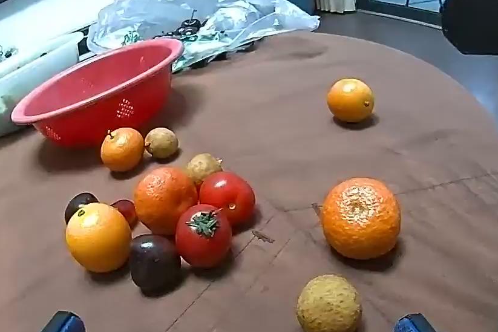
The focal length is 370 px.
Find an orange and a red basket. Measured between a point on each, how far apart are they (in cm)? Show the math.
Orange: at (362, 211), depth ≈ 16.7 cm
Red basket: at (120, 89), depth ≈ 28.9 cm
Gap across the image ≈ 18.6 cm
Depth gap = 28.9 − 16.7 = 12.2 cm
Straight-line distance = √(gap across the image² + depth gap²) = √(18.6² + 12.2²) = 22.2 cm
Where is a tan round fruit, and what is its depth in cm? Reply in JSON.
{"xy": [328, 304], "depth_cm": 14.4}
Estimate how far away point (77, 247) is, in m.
0.19
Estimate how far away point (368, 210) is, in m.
0.17
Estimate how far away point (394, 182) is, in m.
0.22
